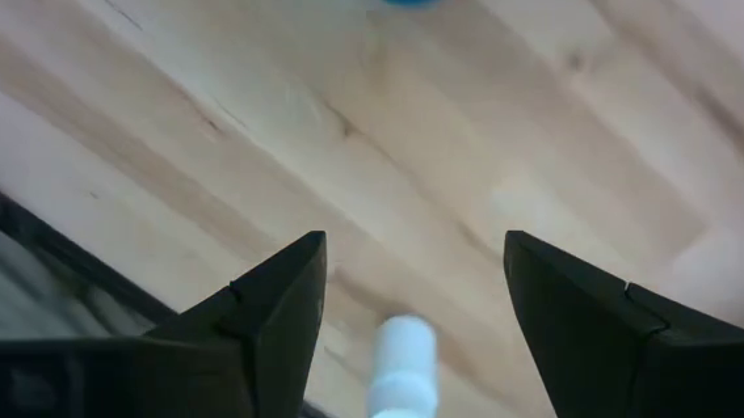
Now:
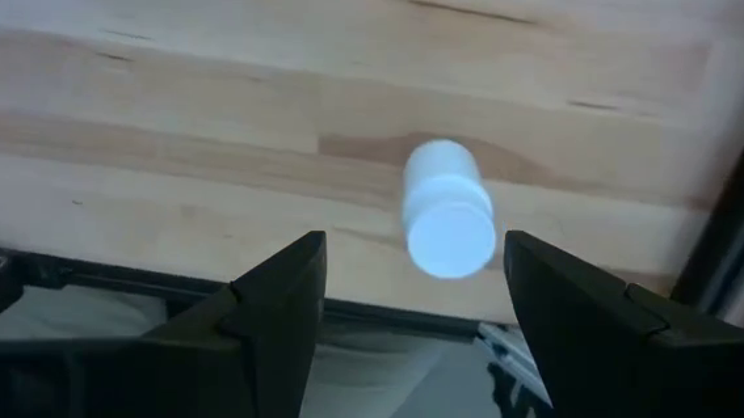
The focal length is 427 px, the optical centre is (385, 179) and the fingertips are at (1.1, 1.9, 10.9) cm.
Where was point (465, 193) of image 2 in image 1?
[423, 403]
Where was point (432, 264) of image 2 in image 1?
out of view
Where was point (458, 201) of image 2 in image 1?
[417, 412]
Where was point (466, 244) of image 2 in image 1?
out of view
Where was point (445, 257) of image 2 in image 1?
out of view
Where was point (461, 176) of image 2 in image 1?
[424, 377]
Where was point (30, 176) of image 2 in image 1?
[68, 155]
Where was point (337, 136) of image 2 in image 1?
[348, 274]
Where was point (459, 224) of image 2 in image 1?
out of view
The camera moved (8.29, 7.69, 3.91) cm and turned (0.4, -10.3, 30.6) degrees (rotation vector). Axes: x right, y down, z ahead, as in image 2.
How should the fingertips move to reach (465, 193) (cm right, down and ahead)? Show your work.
Match in image 1: (423, 403)
Lens distortion: small
Corrected for the turn = (423, 403) rotated by (-0.4, 10.3, -30.6) degrees = (618, 345)
Parallax in x = 618 - 465 = 153 px
Pixels from centre = 618 - 385 = 233 px
Depth = (focal length × move right - pixels from centre × move ahead) / parallax = (427 × 8.29 - 233 × 3.91) / 153 = (3539.83 - 911.03) / 153 = 2628.8 / 153 = 17.2 cm
Right of the camera = (x - centre x) × depth / focal length = (465 - 385) × 17.2 / 427 = 3.2 cm
Down from the camera = (y - centre y) × depth / focal length = (193 - 179) × 17.2 / 427 = 0.6 cm
Offset = (right, down, depth) - fingertips = (3.2, 0.6, 17.2) - (1.1, 1.9, 10.9) = (2.1, -1.3, 6.3) cm
If I closed now, would that point be between the fingertips? no
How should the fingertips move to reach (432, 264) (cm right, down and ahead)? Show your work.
Match in image 1: out of view, so can't triangulate
Depth ≈ 17.4 cm
Right of the camera = (x - centre x) × depth / focal length = (432 - 385) × 17.4 / 427 = 1.9 cm
Down from the camera = (y - centre y) × depth / focal length = (264 - 179) × 17.4 / 427 = 3.5 cm
Offset = (right, down, depth) - fingertips = (1.9, 3.5, 17.4) - (1.1, 1.9, 10.9) = (0.8, 1.6, 6.5) cm
If I closed now, would that point be between the fingertips? no
